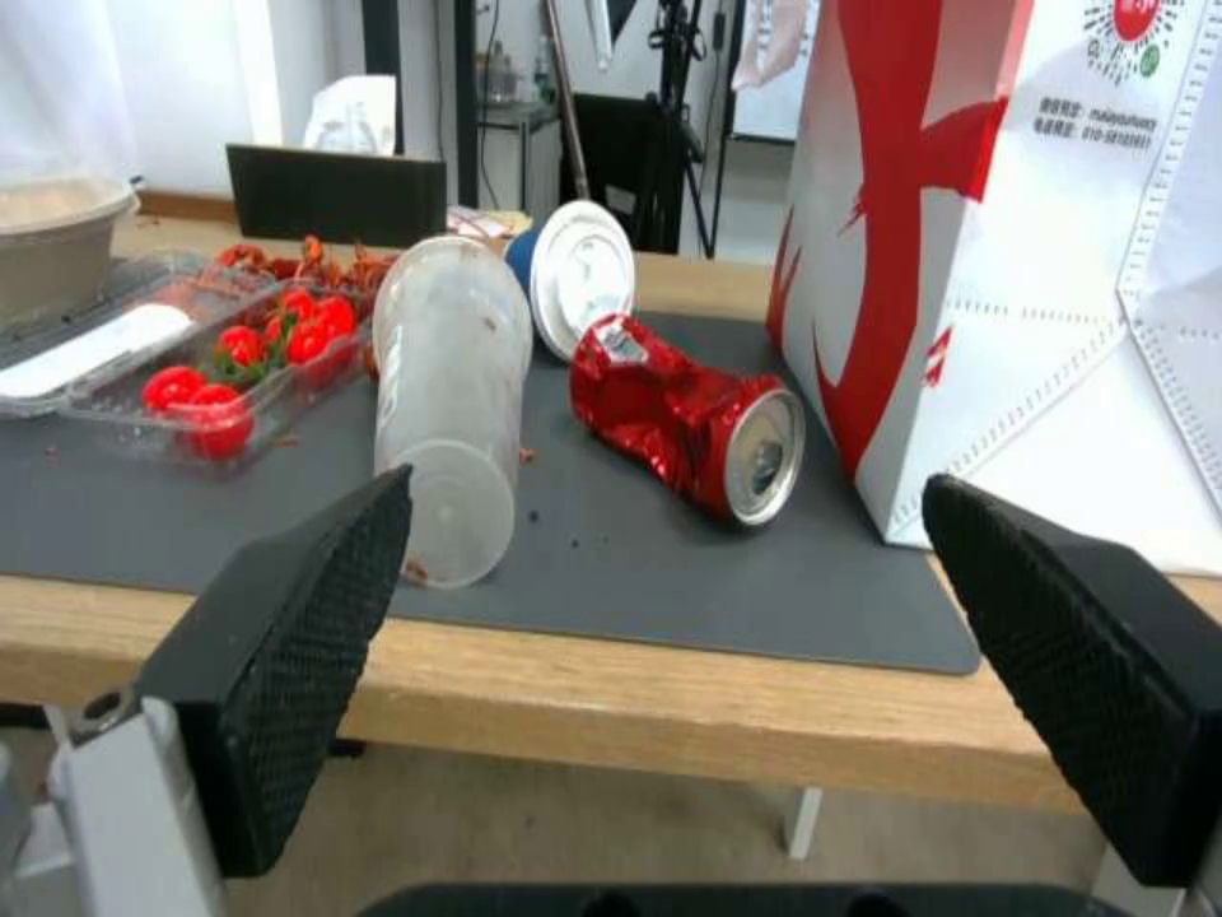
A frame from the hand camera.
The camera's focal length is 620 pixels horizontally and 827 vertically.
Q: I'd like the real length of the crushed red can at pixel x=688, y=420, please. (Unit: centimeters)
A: 14 cm
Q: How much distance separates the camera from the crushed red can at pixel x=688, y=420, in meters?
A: 0.32 m
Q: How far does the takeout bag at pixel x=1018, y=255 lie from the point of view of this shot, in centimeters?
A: 27 cm
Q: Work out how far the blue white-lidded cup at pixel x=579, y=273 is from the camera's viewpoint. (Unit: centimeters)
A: 47 cm
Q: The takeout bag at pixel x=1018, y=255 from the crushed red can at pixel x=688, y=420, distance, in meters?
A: 0.16 m
